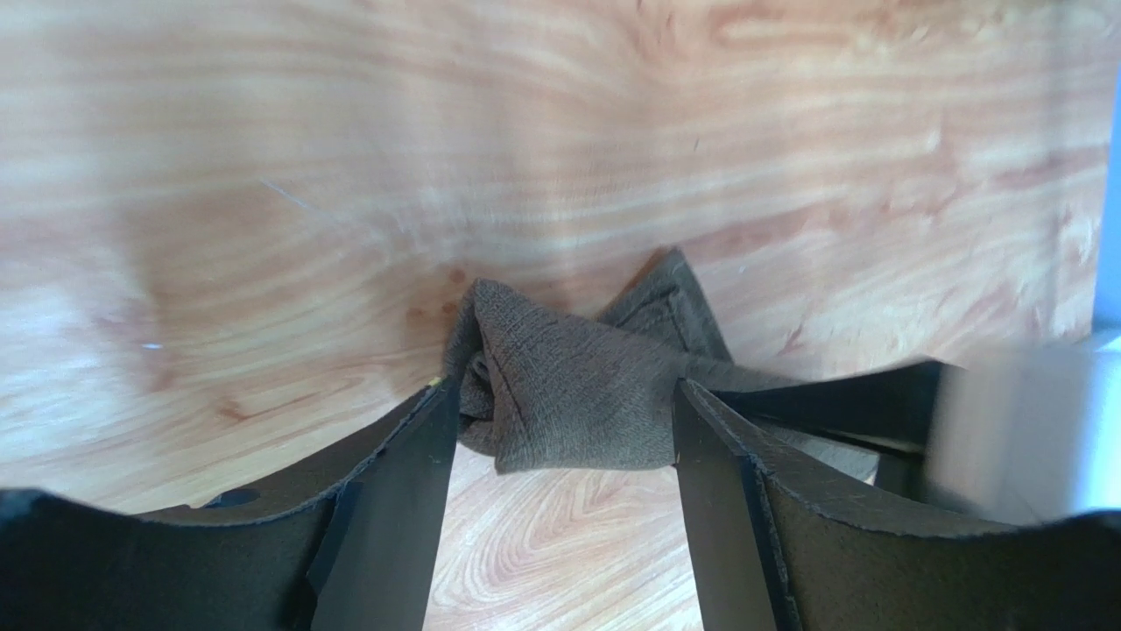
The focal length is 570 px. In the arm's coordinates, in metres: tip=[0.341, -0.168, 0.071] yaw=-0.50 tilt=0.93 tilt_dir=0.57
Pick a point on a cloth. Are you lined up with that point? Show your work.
Cloth: at (570, 378)
Going straight down, the gripper lands at: (488, 365)
Offset right in the image ≈ 0.028 m
Offset up in the image ≈ -0.006 m
Image right, in the arm's axes = (cos(yaw), sin(yaw)) = (cos(-0.50), sin(-0.50)) = (0.878, -0.479)
Image up, in the arm's axes = (-sin(yaw), cos(yaw)) = (0.479, 0.878)
Move = offset right × image right + offset up × image up = 0.028 × (0.878, -0.479) + (-0.006) × (0.479, 0.878) = (0.022, -0.019) m
Target = tip + move = (0.341, -0.168) + (0.022, -0.019) = (0.363, -0.187) m
Distance to move = √(0.022² + (-0.019)²) = 0.029 m
Lined up (within 0.02 m)? 0.029 ≥ 0.02, so no
